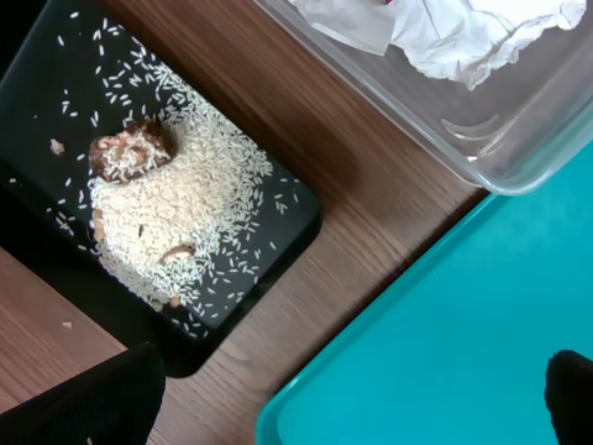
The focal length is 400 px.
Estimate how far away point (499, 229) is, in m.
0.30
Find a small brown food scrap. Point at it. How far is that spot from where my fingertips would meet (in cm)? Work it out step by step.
Where the fingertips would meet: at (352, 366), depth ≈ 9.5 cm
Small brown food scrap: at (129, 153), depth ≈ 28.4 cm
Forward = object depth - fingertip depth = 28.4 - 9.5 = 18.9 cm
Right of the fingertips ≈ -16.1 cm
Down from the fingertips ≈ -8.4 cm
Distance = √(forward² + right² + down²) = √(18.9² + (-16.1)² + (-8.4)²) = 26.2 cm
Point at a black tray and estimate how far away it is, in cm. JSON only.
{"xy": [14, 109], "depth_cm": 31.1}
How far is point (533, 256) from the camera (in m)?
0.30
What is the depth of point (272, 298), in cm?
32.8
